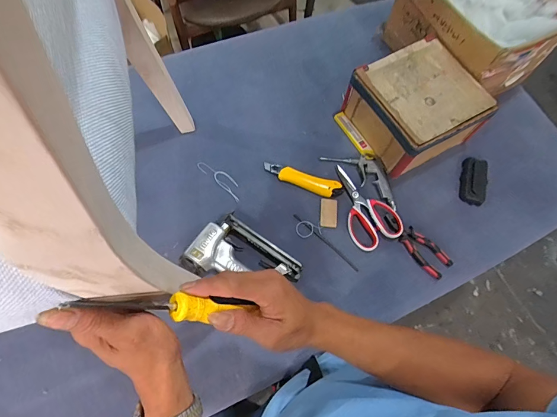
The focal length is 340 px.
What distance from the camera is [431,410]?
297 mm

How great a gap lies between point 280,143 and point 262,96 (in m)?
0.151

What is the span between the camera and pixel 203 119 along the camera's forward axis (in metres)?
0.794

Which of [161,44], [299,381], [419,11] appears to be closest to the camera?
[299,381]

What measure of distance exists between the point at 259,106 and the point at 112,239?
674mm

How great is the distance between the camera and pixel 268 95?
2.773 feet

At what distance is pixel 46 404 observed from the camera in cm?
55.6

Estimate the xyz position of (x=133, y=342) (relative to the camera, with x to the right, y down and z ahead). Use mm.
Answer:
(-114, 105, 269)

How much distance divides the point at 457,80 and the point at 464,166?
0.625 ft

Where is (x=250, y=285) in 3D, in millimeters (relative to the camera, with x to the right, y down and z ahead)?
(-27, 72, 323)

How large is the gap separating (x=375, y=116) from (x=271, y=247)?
0.344 m

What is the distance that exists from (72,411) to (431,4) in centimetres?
104.9

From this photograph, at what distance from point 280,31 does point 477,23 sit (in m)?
0.483

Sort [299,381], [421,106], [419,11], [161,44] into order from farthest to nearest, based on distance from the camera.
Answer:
[161,44] → [419,11] → [421,106] → [299,381]

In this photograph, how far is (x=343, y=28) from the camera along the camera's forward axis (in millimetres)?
984

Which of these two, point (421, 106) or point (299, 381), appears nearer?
point (299, 381)

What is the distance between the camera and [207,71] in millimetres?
860

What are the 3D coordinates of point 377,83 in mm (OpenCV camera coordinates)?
(205, -259, 710)

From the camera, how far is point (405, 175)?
0.749 m

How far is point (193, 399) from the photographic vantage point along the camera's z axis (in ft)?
1.047

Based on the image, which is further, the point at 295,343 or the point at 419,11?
the point at 419,11

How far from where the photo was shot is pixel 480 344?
1414 mm

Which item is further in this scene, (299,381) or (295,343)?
(299,381)
